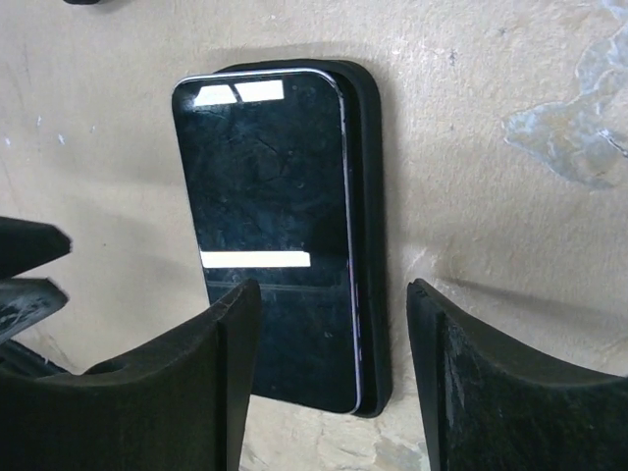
How far is it from the spot at (144, 294) over to the spot at (336, 226)? (Unit: mm) It comes to 177mm.
Depth of the spot at (376, 352) from the viewer? (Unit: mm) The depth is 173mm.
What depth would a depth sensor at the camera report for the spot at (350, 68)? (Unit: mm) About 137mm from the camera.
Camera-to-spot at (541, 347) range? (Unit: mm) 142mm.
Estimate the distance between the camera and the spot at (325, 262). (Unit: mm) The spot at (325, 262) sits about 163mm away.
Please compare the spot at (144, 294) and the spot at (465, 168) and say which is nearer to the camera. The spot at (465, 168), it seems.
Less than 200mm between the lens and the spot at (336, 226)? Yes
Say how far the spot at (350, 68) is from the spot at (541, 347). (Unit: mm) My estimate is 115mm.
